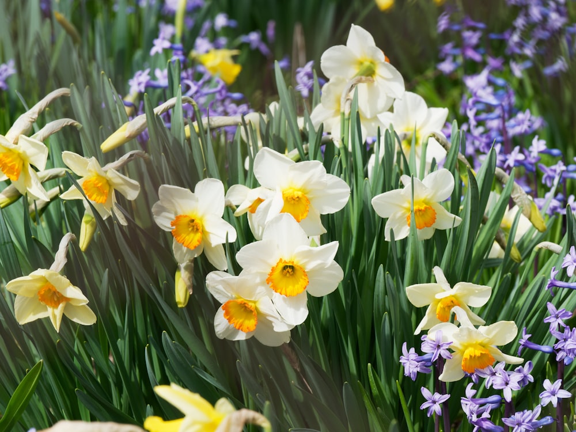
true width of the daffodil bud at (184, 283)	12 mm
the pale yellow daffodil at (50, 295) width (real)	61 mm
width across the daffodil center cup at (287, 278)	26 mm
depth at the daffodil bud at (184, 283)	599 mm
